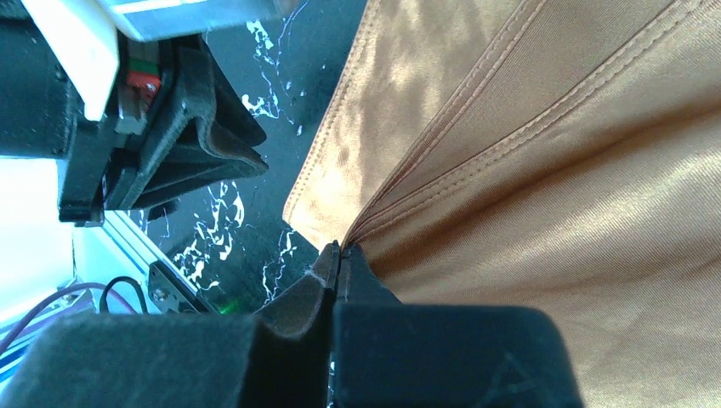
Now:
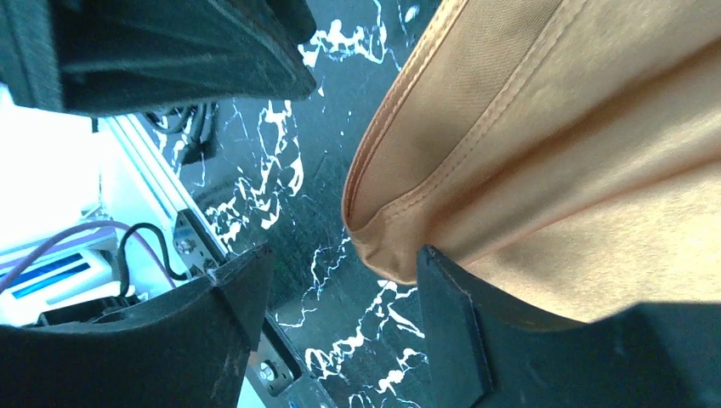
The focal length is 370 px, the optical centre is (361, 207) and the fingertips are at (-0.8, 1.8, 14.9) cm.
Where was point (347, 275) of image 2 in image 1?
[289, 281]
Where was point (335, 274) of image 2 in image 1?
[281, 282]
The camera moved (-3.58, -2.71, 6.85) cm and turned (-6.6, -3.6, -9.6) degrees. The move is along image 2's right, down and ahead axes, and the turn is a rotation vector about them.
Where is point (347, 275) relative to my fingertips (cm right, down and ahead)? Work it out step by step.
Match in image 1: (289, 281)
Lens distortion: small
Without the rotation = (289, 281) rotated by (6.6, 3.6, 9.6) degrees = (306, 226)
Disparity in y = 226 − 275 = -49 px
Pixels from centre = 226 − 207 = 19 px
Depth = (focal length × move down − pixels from centre × move ahead) / disparity = (370 × (-2.71) − 19 × 6.85) / (-49) = (-1002.7 − 130.15) / (-49) = -1132.85 / (-49) = 23.1 cm
Right of the camera = (x − centre x) × depth / focal length = (347 − 361) × 23.1 / 370 = -0.9 cm
Down from the camera = (y − centre y) × depth / focal length = (275 − 207) × 23.1 / 370 = 4.2 cm
From the fingertips = (right, down, depth) − fingertips = (-0.9, 4.2, 23.1) − (-0.8, 1.8, 14.9) = (-0.1, 2.4, 8.2) cm
Between the fingers? no
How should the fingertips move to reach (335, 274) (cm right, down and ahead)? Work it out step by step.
Match in image 1: (281, 282)
Lens distortion: small
Without the rotation = (281, 282) rotated by (6.6, 3.6, 9.6) degrees = (298, 226)
Disparity in y = 226 − 274 = -48 px
Pixels from centre = 226 − 207 = 19 px
Depth = (focal length × move down − pixels from centre × move ahead) / disparity = (370 × (-2.71) − 19 × 6.85) / (-48) = (-1002.7 − 130.15) / (-48) = -1132.85 / (-48) = 23.6 cm
Right of the camera = (x − centre x) × depth / focal length = (335 − 361) × 23.6 / 370 = -1.7 cm
Down from the camera = (y − centre y) × depth / focal length = (274 − 207) × 23.6 / 370 = 4.3 cm
From the fingertips = (right, down, depth) − fingertips = (-1.7, 4.3, 23.6) − (-0.8, 1.8, 14.9) = (-0.9, 2.5, 8.7) cm
Between the fingers? no
